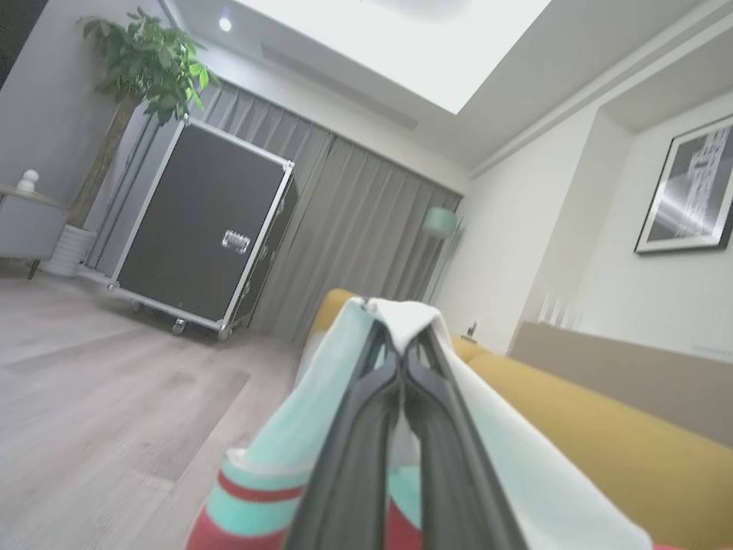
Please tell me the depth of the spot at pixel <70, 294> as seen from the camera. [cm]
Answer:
Approximately 239 cm.
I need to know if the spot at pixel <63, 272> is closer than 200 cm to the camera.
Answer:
No.
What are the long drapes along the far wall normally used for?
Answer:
They are normally used to cover a window and block light or provide privacy.
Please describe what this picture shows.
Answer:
The picture shows a tilted, low-angle view of a room in which a gripper holds a piece of white, mint green and red cloth, with a yellow sofa, a large black wheeled case, a potted plant and grey curtains beyond it.
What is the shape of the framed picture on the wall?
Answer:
The framed picture is rectangular.
